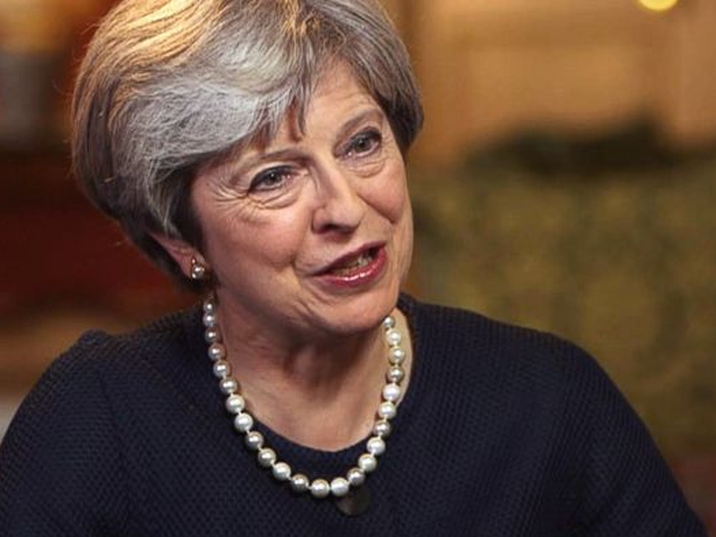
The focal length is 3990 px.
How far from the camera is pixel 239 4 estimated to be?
2805 millimetres

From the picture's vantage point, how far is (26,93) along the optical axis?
15.0 m

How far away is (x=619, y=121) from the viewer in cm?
1502

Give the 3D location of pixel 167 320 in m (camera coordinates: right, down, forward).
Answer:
(-0.15, 0.04, 3.20)

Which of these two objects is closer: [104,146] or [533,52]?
[104,146]

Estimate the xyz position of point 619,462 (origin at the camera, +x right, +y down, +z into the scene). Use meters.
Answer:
(0.21, 0.15, 3.13)

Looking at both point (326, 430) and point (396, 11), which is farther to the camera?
point (396, 11)

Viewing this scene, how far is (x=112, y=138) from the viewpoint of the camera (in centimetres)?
289

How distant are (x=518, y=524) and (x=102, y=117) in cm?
47

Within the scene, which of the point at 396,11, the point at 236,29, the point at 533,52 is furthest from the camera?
the point at 533,52

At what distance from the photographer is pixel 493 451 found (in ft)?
10.2

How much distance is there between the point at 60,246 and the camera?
16276mm

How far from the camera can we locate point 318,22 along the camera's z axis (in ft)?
9.30

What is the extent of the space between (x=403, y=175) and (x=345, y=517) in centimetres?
26

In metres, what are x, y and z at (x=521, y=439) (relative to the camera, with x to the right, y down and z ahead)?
(0.13, 0.13, 3.12)

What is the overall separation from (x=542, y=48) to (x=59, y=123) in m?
1.89

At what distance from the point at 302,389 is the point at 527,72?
40.4 ft

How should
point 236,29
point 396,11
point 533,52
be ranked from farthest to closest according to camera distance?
1. point 533,52
2. point 396,11
3. point 236,29

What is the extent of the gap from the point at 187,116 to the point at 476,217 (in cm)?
574

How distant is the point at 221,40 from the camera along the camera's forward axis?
9.14ft

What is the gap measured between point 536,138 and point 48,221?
690 centimetres

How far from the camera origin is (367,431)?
121 inches
